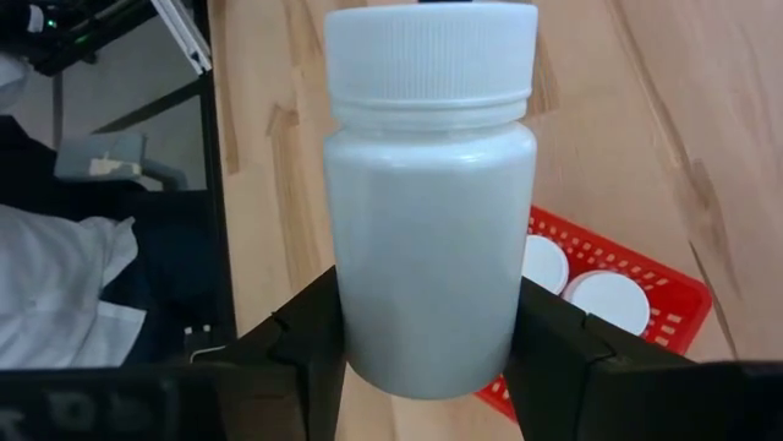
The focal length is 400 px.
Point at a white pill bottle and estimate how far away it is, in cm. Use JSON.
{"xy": [431, 147], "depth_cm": 5.9}
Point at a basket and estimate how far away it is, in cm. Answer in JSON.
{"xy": [678, 294], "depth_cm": 20.2}
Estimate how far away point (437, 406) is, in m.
0.291
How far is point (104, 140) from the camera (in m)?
0.821
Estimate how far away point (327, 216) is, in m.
0.350
